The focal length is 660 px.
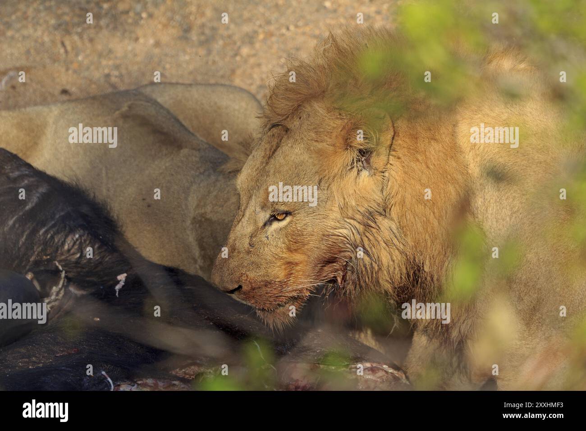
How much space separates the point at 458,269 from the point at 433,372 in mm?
1160

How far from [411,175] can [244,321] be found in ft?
5.48

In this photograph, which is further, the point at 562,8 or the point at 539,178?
the point at 539,178

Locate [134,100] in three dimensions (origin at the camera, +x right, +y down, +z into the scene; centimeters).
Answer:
(-156, -114, 647)

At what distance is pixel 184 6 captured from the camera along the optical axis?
8.16 meters

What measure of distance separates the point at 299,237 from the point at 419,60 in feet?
3.54

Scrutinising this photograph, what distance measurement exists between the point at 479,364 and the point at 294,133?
170cm

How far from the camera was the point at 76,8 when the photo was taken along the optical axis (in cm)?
823

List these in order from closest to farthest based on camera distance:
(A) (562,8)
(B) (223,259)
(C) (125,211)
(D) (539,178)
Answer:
(A) (562,8)
(D) (539,178)
(B) (223,259)
(C) (125,211)

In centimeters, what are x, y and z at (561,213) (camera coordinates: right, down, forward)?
(129, -1, 315)

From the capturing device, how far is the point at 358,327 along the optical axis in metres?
4.72

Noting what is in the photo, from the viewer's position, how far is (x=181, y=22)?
26.5ft

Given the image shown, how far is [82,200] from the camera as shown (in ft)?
17.7

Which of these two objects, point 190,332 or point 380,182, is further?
point 190,332

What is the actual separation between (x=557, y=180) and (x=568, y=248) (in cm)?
33

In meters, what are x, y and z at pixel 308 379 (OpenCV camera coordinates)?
(0.09, 0.93, 3.72)

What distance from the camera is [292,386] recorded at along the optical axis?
3656 mm

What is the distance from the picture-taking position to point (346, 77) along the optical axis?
3.46 metres

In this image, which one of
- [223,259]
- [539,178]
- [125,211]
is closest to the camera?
[539,178]

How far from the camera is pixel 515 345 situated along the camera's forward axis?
3438 mm

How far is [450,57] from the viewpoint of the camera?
310 cm

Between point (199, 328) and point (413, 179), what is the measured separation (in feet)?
5.54

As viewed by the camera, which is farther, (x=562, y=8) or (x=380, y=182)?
(x=380, y=182)
